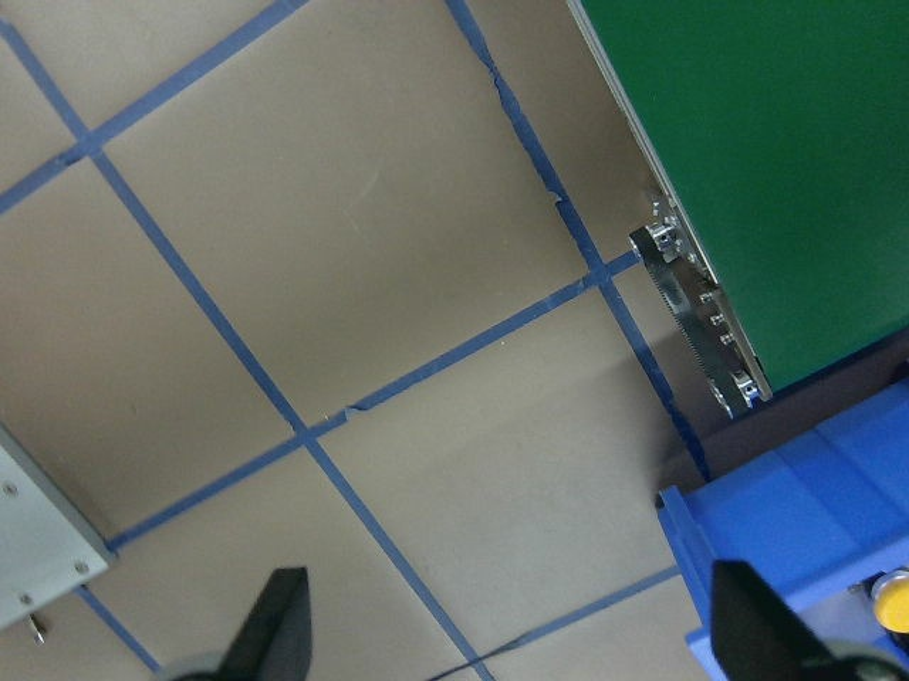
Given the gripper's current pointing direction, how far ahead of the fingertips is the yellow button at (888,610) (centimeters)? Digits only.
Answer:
26
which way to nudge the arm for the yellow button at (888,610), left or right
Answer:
right
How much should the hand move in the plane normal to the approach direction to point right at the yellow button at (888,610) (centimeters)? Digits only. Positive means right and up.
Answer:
27, -14
